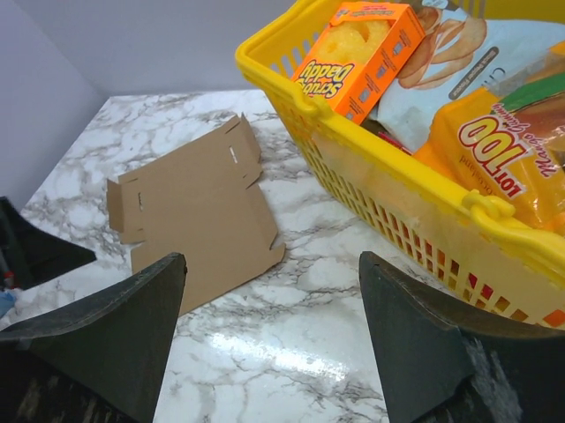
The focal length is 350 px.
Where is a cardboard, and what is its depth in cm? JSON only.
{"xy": [195, 203], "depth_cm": 60.1}
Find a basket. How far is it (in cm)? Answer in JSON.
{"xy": [500, 264], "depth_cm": 23.8}
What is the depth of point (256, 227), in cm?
53.1
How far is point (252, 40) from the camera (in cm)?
36.0
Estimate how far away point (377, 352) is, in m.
0.12
